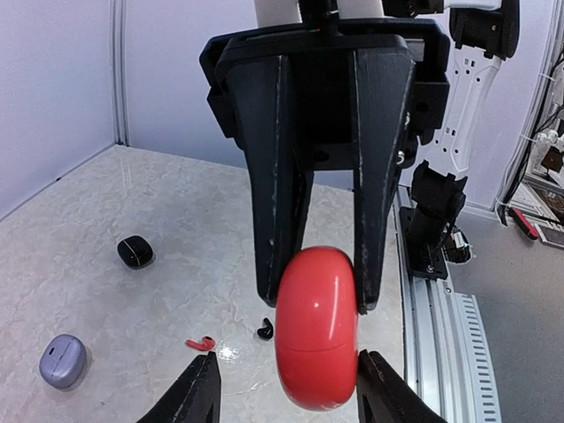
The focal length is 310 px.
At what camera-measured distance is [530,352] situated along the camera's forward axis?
32.1 cm

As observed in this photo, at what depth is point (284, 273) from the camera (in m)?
0.081

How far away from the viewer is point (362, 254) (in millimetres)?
80

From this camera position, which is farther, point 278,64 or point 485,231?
point 485,231

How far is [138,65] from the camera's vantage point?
0.698 meters

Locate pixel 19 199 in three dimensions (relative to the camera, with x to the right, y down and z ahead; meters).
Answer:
(-0.558, -0.025, 0.505)

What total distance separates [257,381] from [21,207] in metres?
0.556

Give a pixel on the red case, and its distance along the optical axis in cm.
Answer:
(316, 340), 6.7 cm

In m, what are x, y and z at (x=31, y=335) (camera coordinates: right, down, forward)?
(-0.305, 0.151, 0.275)

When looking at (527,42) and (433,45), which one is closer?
(433,45)

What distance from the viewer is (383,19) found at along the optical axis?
0.101 m

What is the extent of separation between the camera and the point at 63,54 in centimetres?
51.7

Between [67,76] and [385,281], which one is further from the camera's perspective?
[67,76]

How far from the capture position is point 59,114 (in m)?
0.565

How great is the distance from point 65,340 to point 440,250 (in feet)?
1.858

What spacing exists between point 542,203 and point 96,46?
1.361 m

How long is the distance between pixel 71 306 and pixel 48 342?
0.203 feet

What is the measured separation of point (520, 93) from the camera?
1.707 feet

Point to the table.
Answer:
[105, 203]
